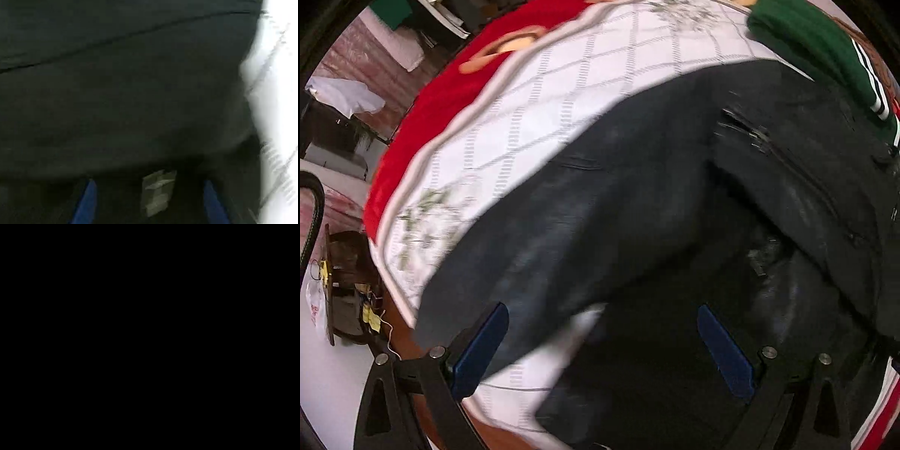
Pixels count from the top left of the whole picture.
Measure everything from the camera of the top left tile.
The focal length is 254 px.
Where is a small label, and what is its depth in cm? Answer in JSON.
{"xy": [158, 193], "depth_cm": 11.9}
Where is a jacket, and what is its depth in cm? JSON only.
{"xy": [54, 36], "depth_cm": 12.0}
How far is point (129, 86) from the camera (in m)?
0.122
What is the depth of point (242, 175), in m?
0.127
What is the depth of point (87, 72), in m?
0.121
